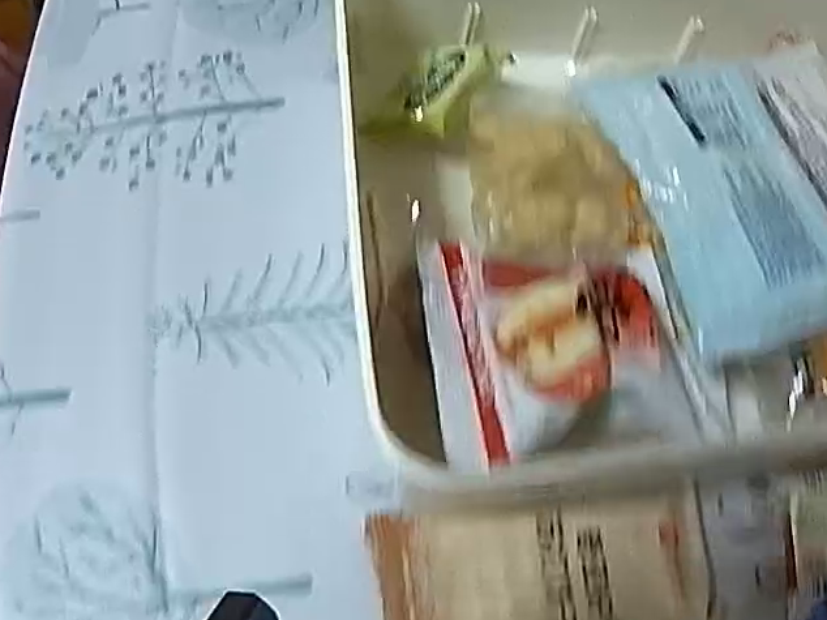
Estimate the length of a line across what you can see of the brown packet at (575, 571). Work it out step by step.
True span: about 12.7 cm
Edges: (381, 600), (706, 553)
Span in the image = sqrt((706 - 381)^2 + (600 - 553)^2) = 328 px
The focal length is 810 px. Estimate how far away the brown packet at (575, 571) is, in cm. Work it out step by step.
Distance = focal length * true span / span in the image = 810 * 12.7 / 328 = 31.4 cm
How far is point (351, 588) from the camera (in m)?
0.288
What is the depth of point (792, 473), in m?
0.327
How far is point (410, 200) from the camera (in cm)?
34.7
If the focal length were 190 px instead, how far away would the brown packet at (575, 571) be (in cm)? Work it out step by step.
Distance = focal length * true span / span in the image = 190 * 12.7 / 328 = 7.4 cm
